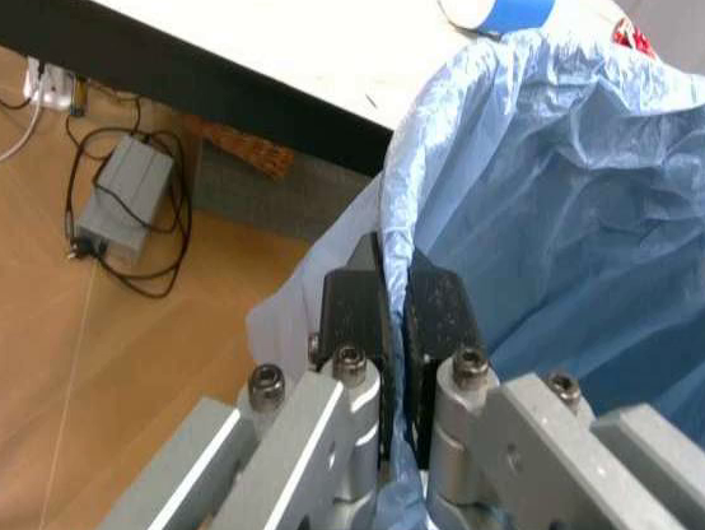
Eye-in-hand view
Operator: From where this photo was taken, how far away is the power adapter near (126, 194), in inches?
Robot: ~39.8 inches
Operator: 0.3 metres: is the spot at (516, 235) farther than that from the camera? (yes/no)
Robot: no
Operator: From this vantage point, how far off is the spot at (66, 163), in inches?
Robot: ~39.9 inches
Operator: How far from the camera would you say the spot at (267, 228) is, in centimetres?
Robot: ~121.9 centimetres
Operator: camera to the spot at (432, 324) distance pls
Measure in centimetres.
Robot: ~10.0 centimetres
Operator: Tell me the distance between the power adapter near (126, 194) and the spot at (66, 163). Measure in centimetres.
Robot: ~16.4 centimetres
